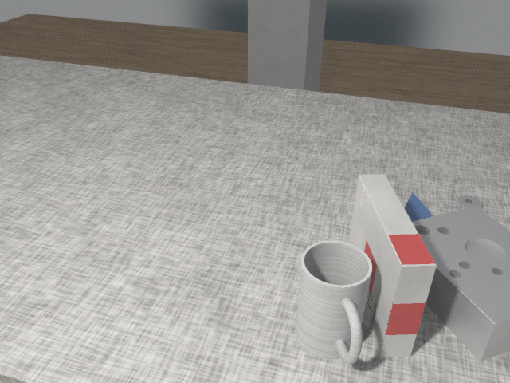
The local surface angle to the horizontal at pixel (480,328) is 90 degrees.
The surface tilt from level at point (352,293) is 90 degrees.
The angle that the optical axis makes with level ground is 33 degrees.
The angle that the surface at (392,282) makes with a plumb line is 0 degrees.
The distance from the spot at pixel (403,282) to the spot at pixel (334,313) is 7 cm.
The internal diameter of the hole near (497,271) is 1 cm.
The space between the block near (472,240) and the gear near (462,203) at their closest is 7 cm.
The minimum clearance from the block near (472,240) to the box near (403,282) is 2 cm.
